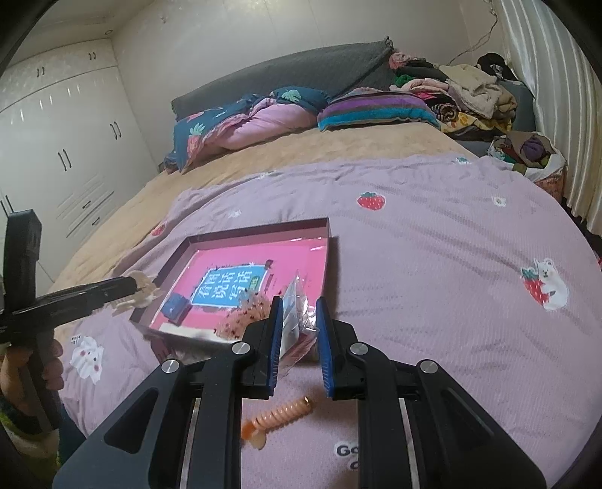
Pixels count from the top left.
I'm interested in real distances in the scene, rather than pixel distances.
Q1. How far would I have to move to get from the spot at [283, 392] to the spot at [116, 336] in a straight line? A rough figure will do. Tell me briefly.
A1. I get 346 mm.

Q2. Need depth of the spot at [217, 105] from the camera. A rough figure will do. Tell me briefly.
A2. Somewhere near 1760 mm.

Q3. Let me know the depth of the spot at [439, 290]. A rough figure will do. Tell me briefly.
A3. 245 mm, roughly.

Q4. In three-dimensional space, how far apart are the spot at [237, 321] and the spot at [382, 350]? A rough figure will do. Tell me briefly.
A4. My estimate is 165 mm.

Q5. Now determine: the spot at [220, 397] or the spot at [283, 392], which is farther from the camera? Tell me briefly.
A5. My answer is the spot at [283, 392].

